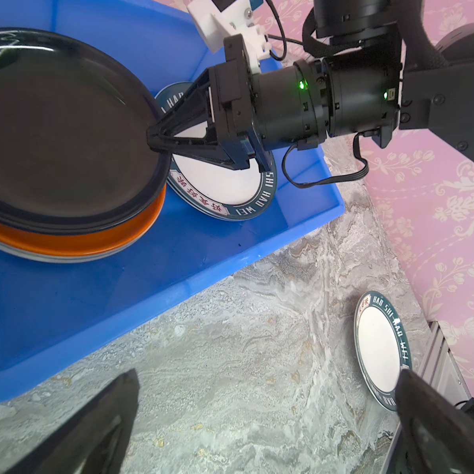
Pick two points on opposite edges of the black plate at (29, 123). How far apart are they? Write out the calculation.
True size ~ 14.9 cm
Edges: (16, 229), (57, 34)
Size in the image = sqrt((57 - 16)**2 + (229 - 34)**2) = 199 px
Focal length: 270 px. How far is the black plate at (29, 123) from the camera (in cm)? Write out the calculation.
Depth = focal length * true size / size in the image = 270 * 14.9 / 199 = 20.2 cm
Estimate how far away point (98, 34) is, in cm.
23.6
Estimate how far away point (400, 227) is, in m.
0.705
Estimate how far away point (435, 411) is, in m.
0.073
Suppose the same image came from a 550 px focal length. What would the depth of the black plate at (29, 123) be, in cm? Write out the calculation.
Depth = focal length * true size / size in the image = 550 * 14.9 / 199 = 41.2 cm
